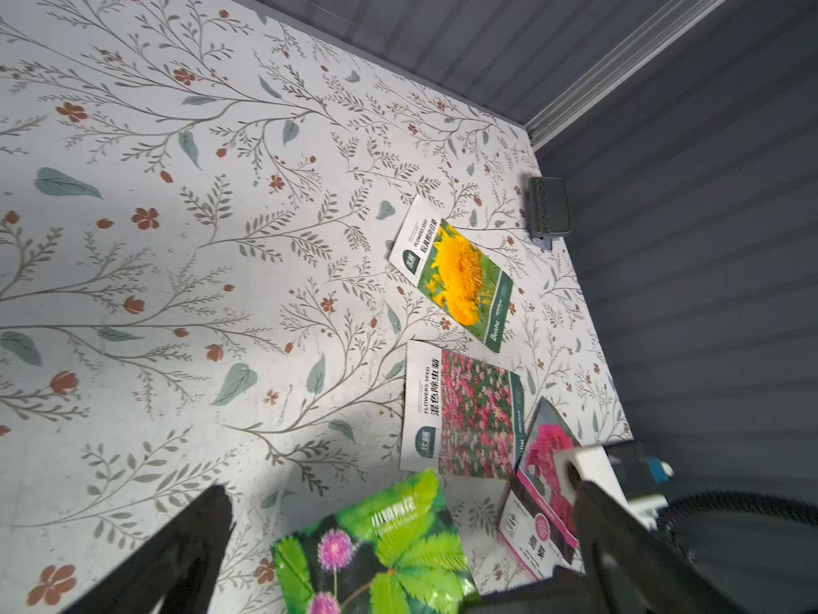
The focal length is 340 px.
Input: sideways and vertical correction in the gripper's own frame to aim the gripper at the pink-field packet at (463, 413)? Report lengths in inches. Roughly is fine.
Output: right 3 inches, down 6 inches
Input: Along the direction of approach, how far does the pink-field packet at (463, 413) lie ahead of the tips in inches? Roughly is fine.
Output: 8 inches
